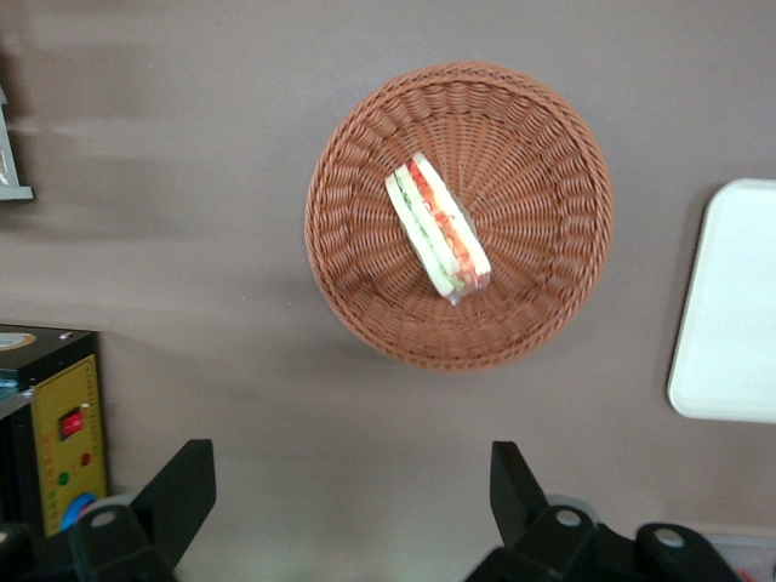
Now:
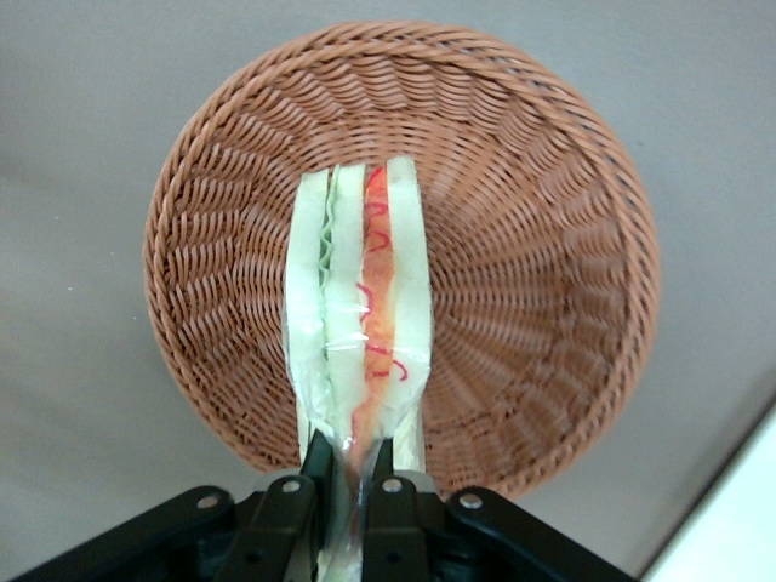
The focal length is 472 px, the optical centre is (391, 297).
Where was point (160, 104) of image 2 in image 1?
[281, 160]
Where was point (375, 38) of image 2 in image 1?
[412, 81]
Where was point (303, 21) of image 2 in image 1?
[356, 86]
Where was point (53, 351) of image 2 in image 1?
[239, 345]
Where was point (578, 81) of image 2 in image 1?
[521, 71]
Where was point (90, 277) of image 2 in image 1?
[255, 285]
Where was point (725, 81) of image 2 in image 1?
[600, 47]
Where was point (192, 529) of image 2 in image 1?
on the gripper
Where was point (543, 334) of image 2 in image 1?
[550, 221]
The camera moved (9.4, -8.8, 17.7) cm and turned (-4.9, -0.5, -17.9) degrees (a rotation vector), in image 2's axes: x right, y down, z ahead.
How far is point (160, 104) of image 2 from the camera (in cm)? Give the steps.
Match in image 1: (281, 160)
Lens distortion: small
Corrected for the turn = (281, 160) rotated by (4.9, 0.5, 17.9) degrees = (337, 88)
Parallax in x = 337 − 160 = 177 px
Pixels from centre = 337 − 391 = -54 px
Depth = (focal length × move right − pixels from centre × move ahead) / parallax = (472 × 9.4 − (-54) × 17.7) / 177 = (4436.8 − (-955.8)) / 177 = 5392.6 / 177 = 30.5 cm
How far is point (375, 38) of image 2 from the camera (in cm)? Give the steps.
Match in image 1: (412, 81)
Lens distortion: small
Corrected for the turn = (412, 81) rotated by (4.9, 0.5, 17.9) degrees = (492, 49)
Parallax in x = 492 − 375 = 117 px
Pixels from centre = 492 − 391 = 101 px
Depth = (focal length × move right − pixels from centre × move ahead) / parallax = (472 × 9.4 − 101 × 17.7) / 117 = (4436.8 − 1787.7) / 117 = 2649.1 / 117 = 22.6 cm
